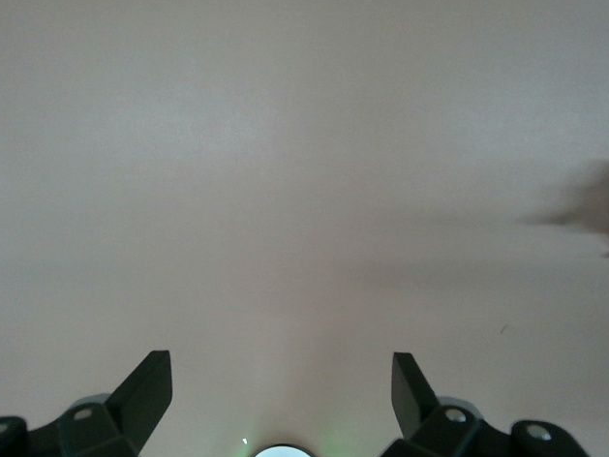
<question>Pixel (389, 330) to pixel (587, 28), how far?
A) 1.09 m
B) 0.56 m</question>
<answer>B</answer>
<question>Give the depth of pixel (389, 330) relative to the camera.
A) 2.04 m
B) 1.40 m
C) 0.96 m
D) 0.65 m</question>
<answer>D</answer>
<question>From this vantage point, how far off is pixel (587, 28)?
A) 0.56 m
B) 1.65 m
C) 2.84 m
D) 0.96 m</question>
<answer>A</answer>
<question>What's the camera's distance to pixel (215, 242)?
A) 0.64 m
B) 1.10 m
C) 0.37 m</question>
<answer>A</answer>
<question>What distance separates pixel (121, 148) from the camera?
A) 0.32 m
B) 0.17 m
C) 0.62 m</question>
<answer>C</answer>
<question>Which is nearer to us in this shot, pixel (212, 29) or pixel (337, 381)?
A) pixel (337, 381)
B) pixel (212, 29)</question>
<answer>B</answer>
